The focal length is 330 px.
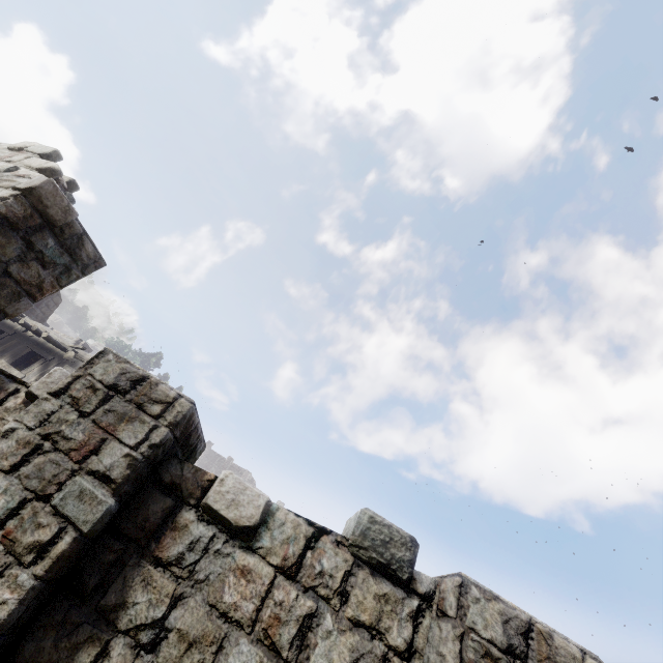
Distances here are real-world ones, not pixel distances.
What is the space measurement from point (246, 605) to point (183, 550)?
28.6 inches

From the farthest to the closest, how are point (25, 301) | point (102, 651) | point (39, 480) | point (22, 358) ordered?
point (22, 358) > point (25, 301) > point (39, 480) > point (102, 651)

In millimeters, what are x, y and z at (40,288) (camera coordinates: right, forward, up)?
(-4016, 4582, 594)

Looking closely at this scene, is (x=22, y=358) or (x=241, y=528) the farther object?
(x=22, y=358)

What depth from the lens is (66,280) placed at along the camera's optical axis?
15.9ft

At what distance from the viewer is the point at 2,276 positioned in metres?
4.18

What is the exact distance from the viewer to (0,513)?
8.66 ft

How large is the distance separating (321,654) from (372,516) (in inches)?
44.8

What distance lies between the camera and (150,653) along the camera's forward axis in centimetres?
257

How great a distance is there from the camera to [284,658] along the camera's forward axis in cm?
269

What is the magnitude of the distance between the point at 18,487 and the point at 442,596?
3795 mm

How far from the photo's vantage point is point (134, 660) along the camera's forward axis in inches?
99.7

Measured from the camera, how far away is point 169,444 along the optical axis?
3.38 meters

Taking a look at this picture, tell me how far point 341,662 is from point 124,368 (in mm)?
3409

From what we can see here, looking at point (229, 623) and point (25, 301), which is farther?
point (25, 301)

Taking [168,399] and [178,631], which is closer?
[178,631]

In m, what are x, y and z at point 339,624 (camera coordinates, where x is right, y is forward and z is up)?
(0.07, 2.88, -2.54)

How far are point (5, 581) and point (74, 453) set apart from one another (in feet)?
3.05

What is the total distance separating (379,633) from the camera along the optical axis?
9.47 feet

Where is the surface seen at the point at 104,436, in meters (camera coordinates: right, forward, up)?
(-2.15, 3.13, -0.99)

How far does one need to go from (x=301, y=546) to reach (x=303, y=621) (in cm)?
54

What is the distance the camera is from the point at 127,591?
278 centimetres

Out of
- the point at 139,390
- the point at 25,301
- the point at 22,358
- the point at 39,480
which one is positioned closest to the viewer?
the point at 39,480
